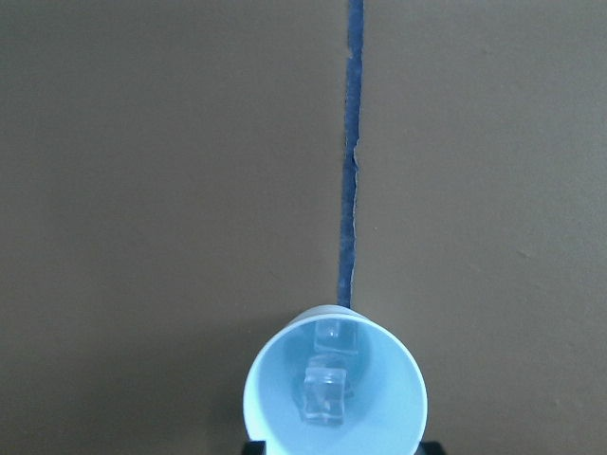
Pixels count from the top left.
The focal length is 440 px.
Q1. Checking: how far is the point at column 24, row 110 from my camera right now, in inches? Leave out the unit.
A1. 10.7

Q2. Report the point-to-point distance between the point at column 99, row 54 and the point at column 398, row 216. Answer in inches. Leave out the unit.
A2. 8.3

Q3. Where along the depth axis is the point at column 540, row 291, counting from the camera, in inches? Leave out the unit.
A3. 10.4

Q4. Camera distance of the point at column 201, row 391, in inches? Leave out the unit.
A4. 10.6

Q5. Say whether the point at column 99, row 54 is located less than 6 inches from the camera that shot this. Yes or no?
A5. no

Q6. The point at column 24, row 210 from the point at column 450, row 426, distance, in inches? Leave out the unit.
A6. 11.5

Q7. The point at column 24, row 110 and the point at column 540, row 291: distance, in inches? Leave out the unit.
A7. 13.2

